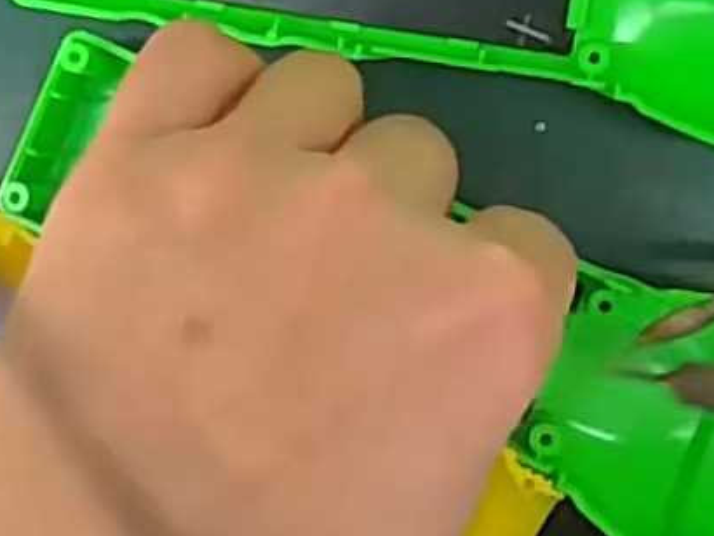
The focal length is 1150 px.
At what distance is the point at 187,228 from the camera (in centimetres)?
15.9

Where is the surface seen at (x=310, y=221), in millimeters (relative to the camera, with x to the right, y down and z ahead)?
(-6, -7, 157)

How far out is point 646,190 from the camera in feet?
0.787

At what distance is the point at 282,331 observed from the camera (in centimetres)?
14.9

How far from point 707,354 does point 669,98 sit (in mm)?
52

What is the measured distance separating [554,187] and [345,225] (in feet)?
0.313

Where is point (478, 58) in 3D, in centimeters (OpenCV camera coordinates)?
(2.4, -4.2, 22.4)

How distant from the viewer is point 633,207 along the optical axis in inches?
9.47

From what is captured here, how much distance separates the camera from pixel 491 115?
0.782 feet

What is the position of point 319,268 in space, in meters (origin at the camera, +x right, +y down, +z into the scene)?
(-0.005, 0.000, 0.153)

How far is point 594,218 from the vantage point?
241 mm

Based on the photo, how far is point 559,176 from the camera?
9.48 inches

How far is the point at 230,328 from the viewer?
0.151 m

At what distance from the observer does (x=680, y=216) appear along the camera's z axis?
23.9cm
